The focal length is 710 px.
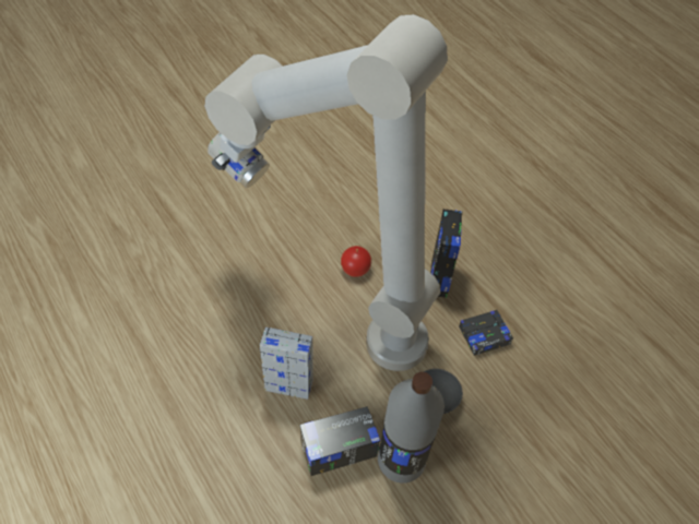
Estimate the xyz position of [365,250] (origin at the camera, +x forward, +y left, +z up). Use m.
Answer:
(1.515, -0.034, 0.025)

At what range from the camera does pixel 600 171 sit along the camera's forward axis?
1764 millimetres

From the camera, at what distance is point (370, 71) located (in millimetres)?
896

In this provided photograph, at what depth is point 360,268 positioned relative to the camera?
4.921 ft

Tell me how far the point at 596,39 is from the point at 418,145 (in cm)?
135.2

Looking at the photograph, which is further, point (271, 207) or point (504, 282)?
point (271, 207)

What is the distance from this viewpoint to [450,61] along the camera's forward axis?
2.004 m

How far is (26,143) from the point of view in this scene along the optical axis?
1.745 m

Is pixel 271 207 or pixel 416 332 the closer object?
pixel 416 332

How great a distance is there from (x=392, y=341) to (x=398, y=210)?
1.204 ft

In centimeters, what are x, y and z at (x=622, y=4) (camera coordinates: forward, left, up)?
(220.6, -84.8, 80.1)

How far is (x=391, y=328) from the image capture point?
1.306 meters

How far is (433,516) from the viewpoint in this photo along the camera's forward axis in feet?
4.066

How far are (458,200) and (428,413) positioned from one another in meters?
0.731

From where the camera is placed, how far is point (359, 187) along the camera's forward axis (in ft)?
5.582

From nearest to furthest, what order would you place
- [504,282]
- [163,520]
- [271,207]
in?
[163,520] < [504,282] < [271,207]

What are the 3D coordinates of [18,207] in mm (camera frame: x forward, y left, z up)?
(1621, 758, 124)

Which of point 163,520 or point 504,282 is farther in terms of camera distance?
point 504,282

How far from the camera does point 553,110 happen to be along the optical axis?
189.5cm

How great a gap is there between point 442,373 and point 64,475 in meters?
0.717

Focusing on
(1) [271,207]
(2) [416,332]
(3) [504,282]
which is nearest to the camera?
(2) [416,332]

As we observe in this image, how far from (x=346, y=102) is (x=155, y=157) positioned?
2.945 ft

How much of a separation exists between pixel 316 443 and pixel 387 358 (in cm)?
23.9
